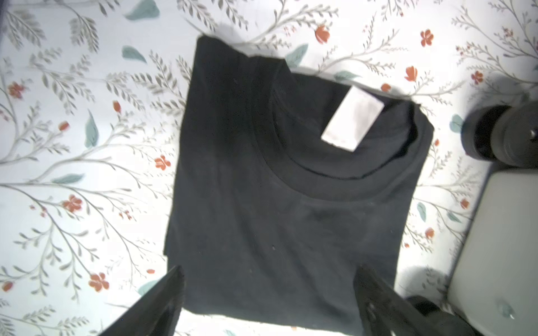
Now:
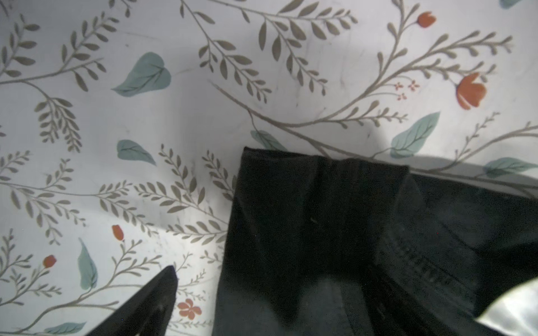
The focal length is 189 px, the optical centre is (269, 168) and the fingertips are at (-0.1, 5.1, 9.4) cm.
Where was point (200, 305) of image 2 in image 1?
[170, 159]
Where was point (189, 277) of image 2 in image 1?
[163, 138]
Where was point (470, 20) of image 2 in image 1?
out of view
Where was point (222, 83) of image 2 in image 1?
[189, 18]
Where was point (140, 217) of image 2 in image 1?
[133, 96]
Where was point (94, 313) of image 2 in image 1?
[91, 166]
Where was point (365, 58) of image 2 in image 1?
[268, 12]
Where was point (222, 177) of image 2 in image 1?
[188, 73]
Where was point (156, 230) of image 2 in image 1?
[143, 105]
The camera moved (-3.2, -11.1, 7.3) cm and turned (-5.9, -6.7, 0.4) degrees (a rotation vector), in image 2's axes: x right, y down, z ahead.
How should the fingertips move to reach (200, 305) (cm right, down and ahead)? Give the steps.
Match in image 1: (170, 159)
Lens distortion: small
Corrected for the turn = (170, 159) rotated by (5.9, 6.7, -0.4) degrees = (196, 141)
Parallax in y = 141 - 305 = -164 px
Pixels from centre = 141 - 168 = -27 px
Depth = (focal length * move down - pixels from centre * move ahead) / parallax = (189 * (-11.1) - (-27) * 7.3) / (-164) = (-2097.9 - (-197.1)) / (-164) = -1900.8 / (-164) = 11.6 cm
Right of the camera ~ -4.2 cm
Down from the camera ~ 7.9 cm
Offset = (right, down, depth) - fingertips = (-4.2, 7.9, 11.6) - (-0.1, 5.1, 9.4) = (-4.1, 2.8, 2.2) cm
Between the fingers? no
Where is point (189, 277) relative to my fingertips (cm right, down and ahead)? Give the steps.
Match in image 1: (163, 138)
Lens distortion: small
Corrected for the turn = (163, 138) rotated by (5.9, 6.7, -0.4) degrees = (188, 121)
Parallax in y = 121 - 277 = -156 px
Pixels from centre = 121 - 168 = -47 px
Depth = (focal length * move down - pixels from centre * move ahead) / parallax = (189 * (-11.1) - (-47) * 7.3) / (-156) = (-2097.9 - (-343.1)) / (-156) = -1754.8 / (-156) = 11.2 cm
Right of the camera ~ -4.8 cm
Down from the camera ~ 6.0 cm
Offset = (right, down, depth) - fingertips = (-4.8, 6.0, 11.2) - (-0.1, 5.1, 9.4) = (-4.7, 0.9, 1.8) cm
Between the fingers? maybe
